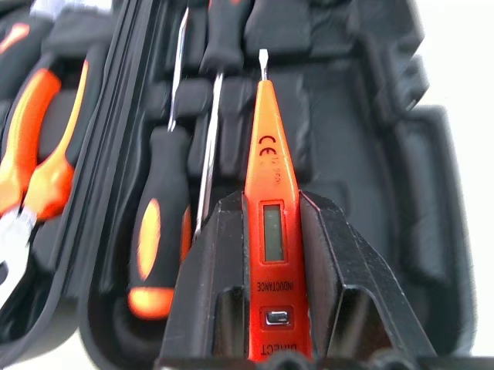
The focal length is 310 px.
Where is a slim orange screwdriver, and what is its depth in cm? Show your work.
Position in the image: (266, 193)
Opposite edges: (246, 205), (299, 204)
Size in the image = sqrt((299 - 246)^2 + (205 - 204)^2) = 53 px
Real size ≈ 1.5 cm
Depth = focal length * real size / size in the image = 310 * 1.5 / 53 = 8.8 cm
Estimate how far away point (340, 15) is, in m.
0.166
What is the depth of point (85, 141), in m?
0.144
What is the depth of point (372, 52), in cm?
14.5
